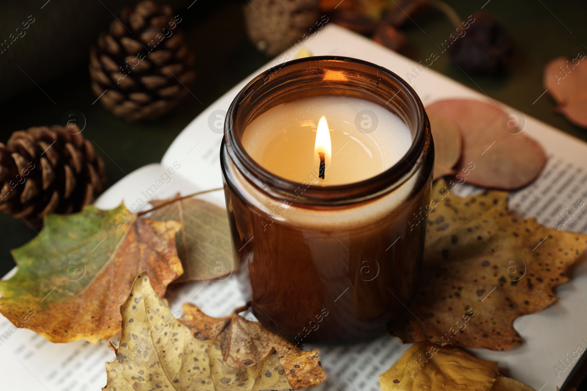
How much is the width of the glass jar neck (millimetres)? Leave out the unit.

66

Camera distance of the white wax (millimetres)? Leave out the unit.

283

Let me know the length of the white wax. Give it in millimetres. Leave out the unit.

57

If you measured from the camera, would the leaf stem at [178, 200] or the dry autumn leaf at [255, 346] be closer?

dry autumn leaf

